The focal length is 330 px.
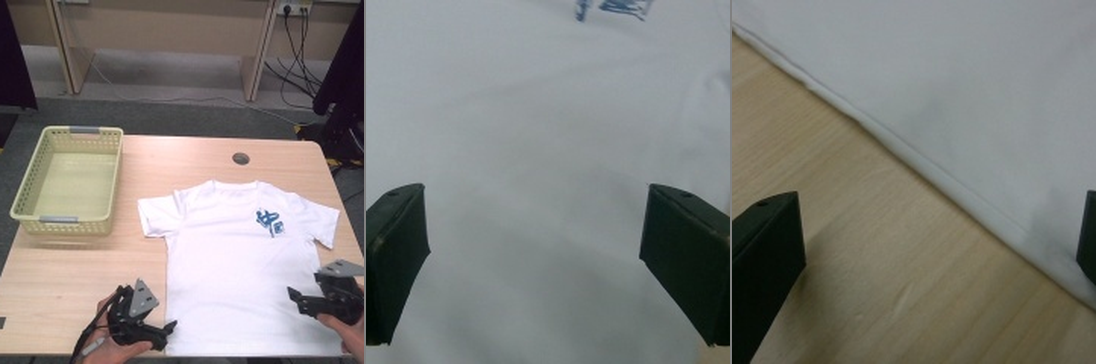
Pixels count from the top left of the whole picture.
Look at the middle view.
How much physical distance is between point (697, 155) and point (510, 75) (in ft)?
0.349

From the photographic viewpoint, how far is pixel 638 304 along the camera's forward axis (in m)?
0.145

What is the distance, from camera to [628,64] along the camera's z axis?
193mm

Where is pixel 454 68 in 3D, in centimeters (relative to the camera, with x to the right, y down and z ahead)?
(-5.3, -6.4, 18.0)

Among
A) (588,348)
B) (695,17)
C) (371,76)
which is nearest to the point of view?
(588,348)

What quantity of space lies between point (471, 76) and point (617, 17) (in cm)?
9.8

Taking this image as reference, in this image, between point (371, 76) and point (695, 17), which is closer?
point (371, 76)

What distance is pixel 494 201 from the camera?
0.153m

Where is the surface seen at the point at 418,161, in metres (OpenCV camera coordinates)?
(-0.064, -0.010, 0.155)

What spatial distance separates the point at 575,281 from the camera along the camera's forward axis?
0.145 m

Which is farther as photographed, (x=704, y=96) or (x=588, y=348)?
(x=704, y=96)

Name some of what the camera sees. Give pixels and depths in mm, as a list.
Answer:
- white cloth (488, 99): 174 mm

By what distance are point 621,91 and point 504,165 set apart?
0.078 meters

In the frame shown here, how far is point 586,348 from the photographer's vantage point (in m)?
0.133

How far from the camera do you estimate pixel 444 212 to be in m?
0.147

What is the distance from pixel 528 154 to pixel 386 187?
7.1 cm

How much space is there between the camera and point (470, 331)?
13.1 cm

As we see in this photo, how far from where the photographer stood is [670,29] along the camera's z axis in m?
0.207
